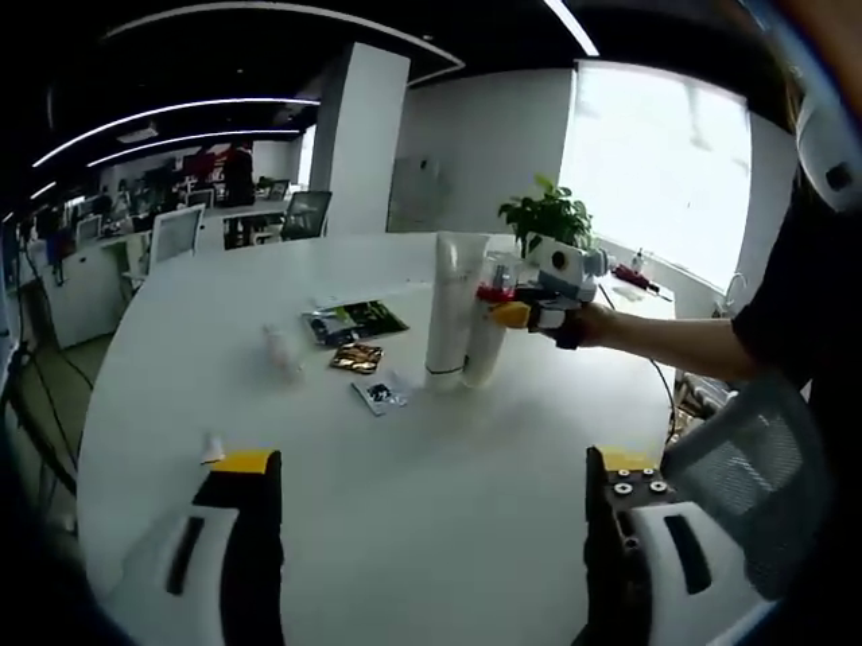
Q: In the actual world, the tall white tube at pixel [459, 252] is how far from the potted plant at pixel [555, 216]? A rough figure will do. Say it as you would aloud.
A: eighty-five centimetres
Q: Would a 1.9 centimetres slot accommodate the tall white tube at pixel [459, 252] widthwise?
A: no
